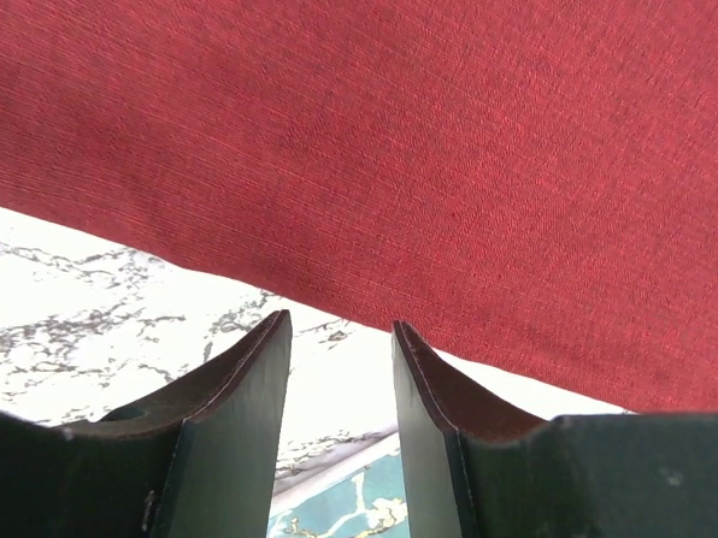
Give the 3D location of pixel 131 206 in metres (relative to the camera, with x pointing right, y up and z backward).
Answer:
(-0.078, 0.021, -0.160)

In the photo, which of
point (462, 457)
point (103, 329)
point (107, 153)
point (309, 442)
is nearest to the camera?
point (462, 457)

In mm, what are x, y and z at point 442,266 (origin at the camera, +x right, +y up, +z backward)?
(35, 1, -198)

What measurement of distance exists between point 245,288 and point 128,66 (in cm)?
8.5

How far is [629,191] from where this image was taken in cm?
20.1

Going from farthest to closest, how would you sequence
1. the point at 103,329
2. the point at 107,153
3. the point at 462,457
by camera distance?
the point at 103,329 > the point at 107,153 > the point at 462,457

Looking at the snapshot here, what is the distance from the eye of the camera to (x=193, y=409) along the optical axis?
78 millimetres

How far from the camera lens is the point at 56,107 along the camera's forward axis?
14.4 cm

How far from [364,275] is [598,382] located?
0.464ft

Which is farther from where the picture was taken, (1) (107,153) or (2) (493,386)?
(2) (493,386)

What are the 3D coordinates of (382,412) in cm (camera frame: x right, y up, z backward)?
(1.1, -6.9, -22.6)

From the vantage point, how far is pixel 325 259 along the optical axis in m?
0.185

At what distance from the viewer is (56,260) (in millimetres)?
164

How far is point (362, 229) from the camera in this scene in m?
0.184

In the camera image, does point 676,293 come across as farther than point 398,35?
Yes

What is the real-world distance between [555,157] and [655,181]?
52 mm

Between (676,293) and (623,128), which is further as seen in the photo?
(676,293)

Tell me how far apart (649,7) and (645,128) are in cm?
4.4

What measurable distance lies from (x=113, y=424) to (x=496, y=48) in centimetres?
16.3

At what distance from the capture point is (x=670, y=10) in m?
0.172

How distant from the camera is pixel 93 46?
0.141 meters

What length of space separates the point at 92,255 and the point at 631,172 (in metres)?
0.215

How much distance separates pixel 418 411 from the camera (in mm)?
81
